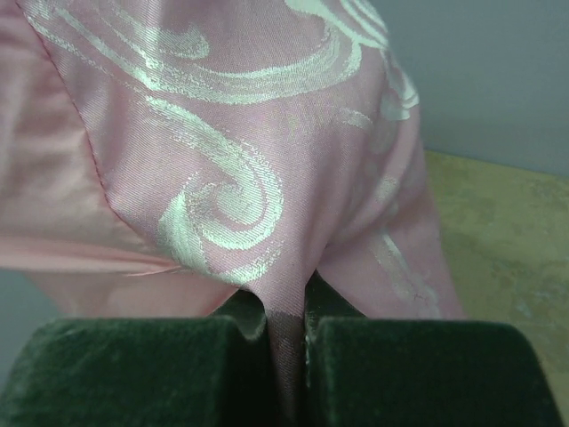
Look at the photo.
Taking depth into account, the point at x=464, y=48 and the point at x=490, y=326 are 567 millimetres apart.
The distance from the point at x=550, y=283 to the point at x=529, y=229 is 91 millimetres.
In camera coordinates, the point at x=23, y=332 has a depth of 558 millimetres.
In terms of distance to the camera, between the point at x=490, y=326 and the point at x=529, y=229 the larger belongs to the point at x=529, y=229.
The point at x=524, y=255 has a depth from the camera of 538 millimetres.
The depth of the point at x=550, y=283 is 504 millimetres.
